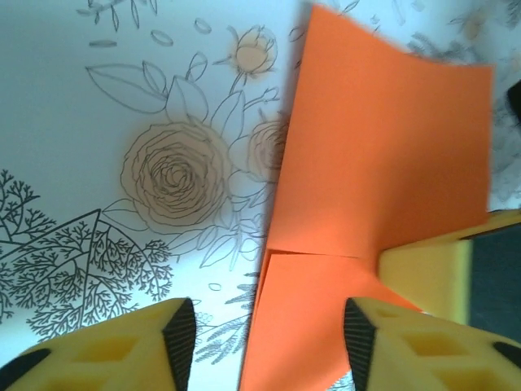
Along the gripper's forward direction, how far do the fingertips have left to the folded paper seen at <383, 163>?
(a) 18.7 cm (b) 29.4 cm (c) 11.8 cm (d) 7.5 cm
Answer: (d) 7.5 cm
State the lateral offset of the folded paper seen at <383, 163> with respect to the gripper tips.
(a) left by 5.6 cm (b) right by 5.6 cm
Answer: (b) right by 5.6 cm
